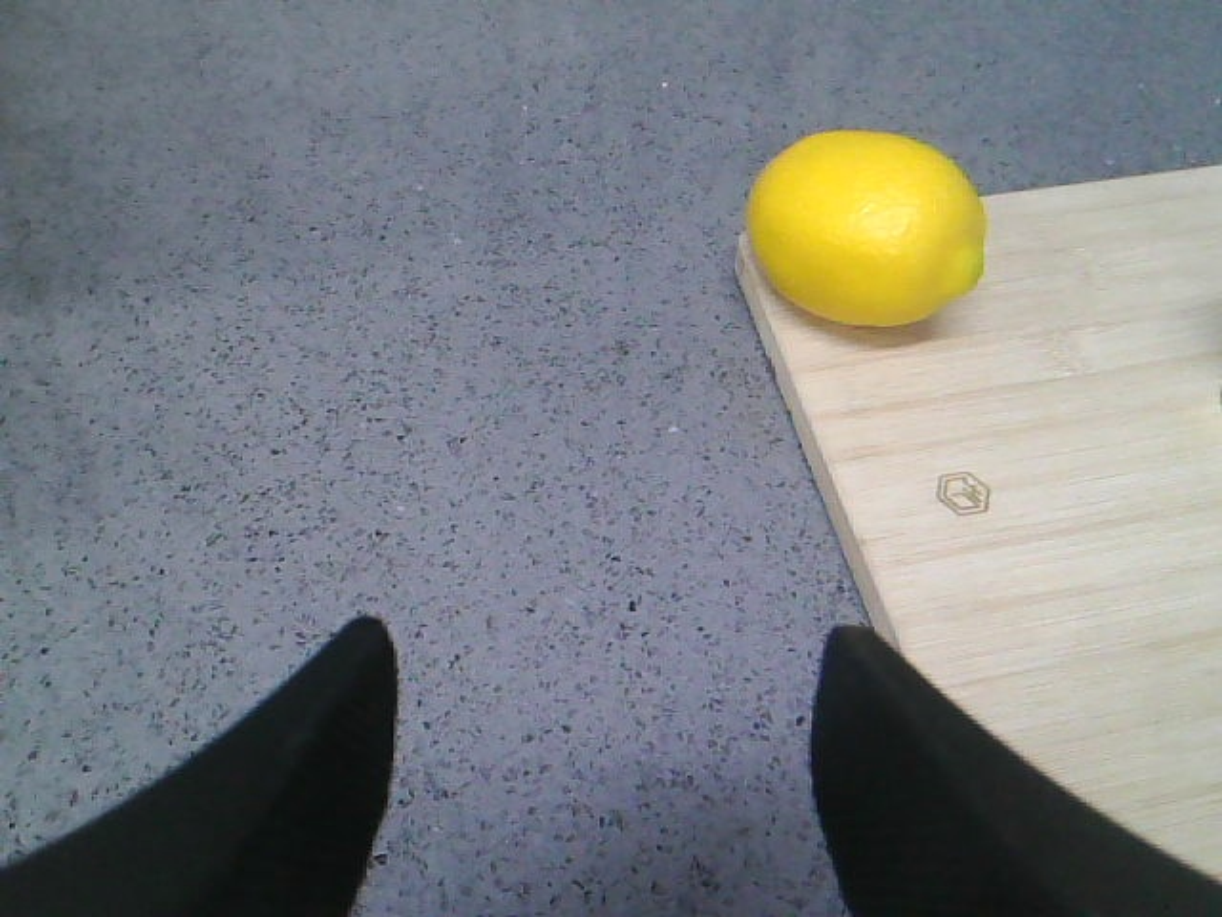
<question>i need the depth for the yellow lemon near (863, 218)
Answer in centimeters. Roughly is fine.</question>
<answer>31 centimeters, roughly.</answer>
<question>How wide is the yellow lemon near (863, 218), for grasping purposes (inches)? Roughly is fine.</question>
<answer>Around 3 inches across.</answer>
